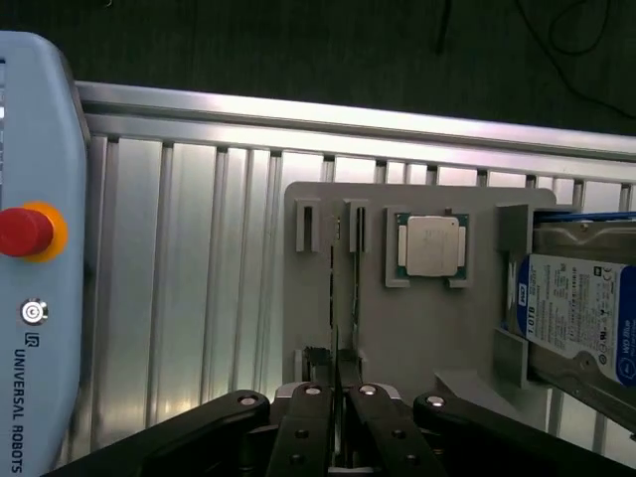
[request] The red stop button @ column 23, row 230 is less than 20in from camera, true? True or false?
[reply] true
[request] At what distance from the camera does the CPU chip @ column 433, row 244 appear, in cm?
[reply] Roughly 28.0cm.
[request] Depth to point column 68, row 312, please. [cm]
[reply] Somewhere near 24.4cm.
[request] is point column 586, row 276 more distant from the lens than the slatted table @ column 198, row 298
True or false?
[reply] false
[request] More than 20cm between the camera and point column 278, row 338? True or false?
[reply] true
